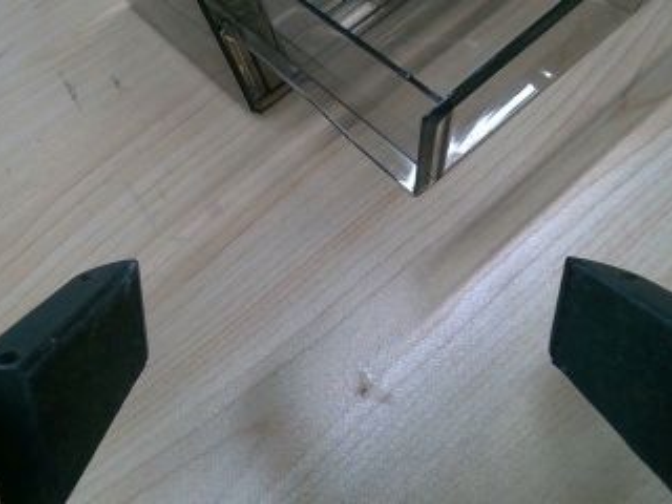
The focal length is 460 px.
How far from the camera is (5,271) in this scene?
16.5 cm

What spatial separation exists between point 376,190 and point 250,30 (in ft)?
0.215

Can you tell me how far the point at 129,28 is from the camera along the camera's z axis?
226 mm

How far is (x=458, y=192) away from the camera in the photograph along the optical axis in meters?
0.143

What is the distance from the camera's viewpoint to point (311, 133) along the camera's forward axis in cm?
16.6

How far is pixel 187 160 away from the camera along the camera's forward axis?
173mm

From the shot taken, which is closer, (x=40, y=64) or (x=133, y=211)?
(x=133, y=211)

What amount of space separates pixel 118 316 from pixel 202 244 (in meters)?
0.079

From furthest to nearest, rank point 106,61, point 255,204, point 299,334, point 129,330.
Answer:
point 106,61, point 255,204, point 299,334, point 129,330

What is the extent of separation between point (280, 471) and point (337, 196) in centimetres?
8.4

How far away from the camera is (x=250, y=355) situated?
13.1 cm

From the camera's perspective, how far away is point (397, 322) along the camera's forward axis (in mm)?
128

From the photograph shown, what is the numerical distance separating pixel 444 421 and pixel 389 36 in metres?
0.143

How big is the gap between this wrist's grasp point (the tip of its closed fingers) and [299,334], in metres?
0.026

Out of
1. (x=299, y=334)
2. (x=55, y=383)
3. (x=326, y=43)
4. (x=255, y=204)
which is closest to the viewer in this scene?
(x=55, y=383)

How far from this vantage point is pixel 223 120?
17.9cm

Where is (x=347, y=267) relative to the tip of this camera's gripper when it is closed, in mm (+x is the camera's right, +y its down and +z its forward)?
(3, -3, 25)

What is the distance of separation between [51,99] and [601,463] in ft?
0.837

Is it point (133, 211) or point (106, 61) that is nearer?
point (133, 211)

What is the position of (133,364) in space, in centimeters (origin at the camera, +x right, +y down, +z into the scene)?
(-3.8, 2.1, 8.2)

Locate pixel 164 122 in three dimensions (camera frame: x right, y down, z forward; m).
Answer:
(-0.072, -0.054, 0.186)

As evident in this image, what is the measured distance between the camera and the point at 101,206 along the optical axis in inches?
6.71

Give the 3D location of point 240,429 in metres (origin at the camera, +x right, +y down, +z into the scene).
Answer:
(-0.026, 0.048, 0.122)

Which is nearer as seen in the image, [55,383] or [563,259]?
[55,383]

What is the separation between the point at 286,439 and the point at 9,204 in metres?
0.157

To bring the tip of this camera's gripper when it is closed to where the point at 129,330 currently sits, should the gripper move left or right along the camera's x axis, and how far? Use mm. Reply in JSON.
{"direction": "left", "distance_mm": 37}

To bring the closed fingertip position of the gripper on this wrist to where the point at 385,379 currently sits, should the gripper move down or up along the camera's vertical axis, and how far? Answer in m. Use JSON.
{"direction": "down", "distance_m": 0.026}
